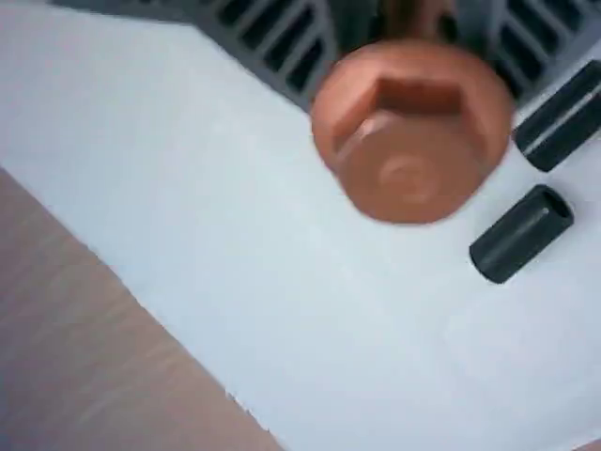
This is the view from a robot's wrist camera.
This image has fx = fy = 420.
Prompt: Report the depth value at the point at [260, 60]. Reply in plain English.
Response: The camera is 2.9 inches from the point at [260, 60].

